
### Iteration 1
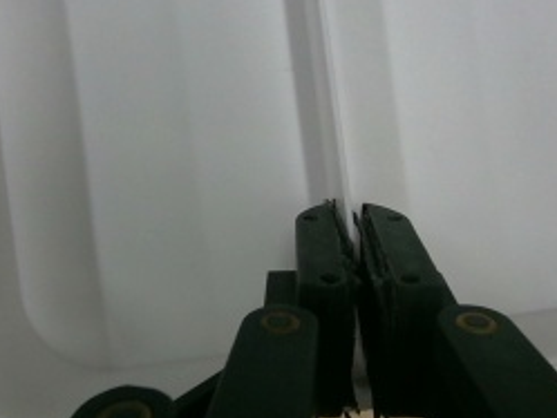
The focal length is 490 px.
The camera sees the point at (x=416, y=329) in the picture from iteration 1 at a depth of 3.0 inches.

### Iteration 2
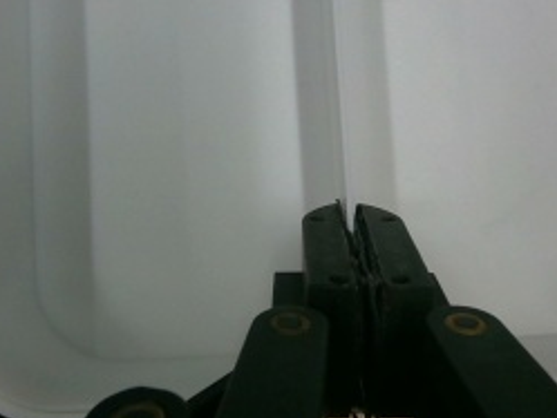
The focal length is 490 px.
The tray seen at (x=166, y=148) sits 7.5 inches from the camera.
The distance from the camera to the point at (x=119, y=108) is 7.6 inches.
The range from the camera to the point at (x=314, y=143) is 7.3 inches.

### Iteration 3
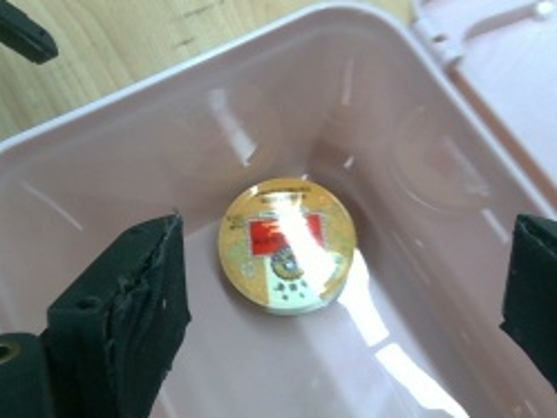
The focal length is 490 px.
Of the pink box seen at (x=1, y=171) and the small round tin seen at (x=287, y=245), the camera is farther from the small round tin.
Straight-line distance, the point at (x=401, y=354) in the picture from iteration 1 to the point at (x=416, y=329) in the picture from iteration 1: 0.2 inches.

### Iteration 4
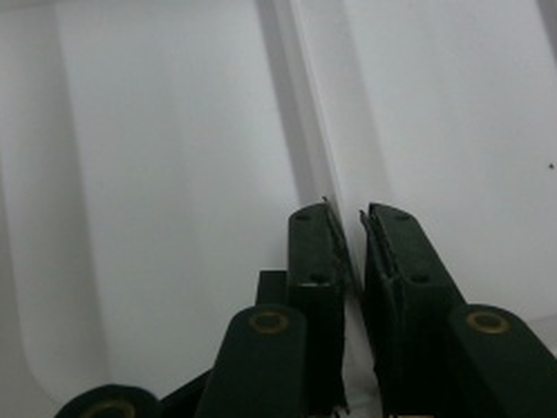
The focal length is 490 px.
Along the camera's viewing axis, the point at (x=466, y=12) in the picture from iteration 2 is 7.4 inches out.
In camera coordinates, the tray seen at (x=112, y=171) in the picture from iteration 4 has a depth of 7.7 inches.
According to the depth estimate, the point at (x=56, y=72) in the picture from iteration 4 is 8.0 inches from the camera.
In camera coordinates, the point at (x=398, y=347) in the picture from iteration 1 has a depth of 3.0 inches.
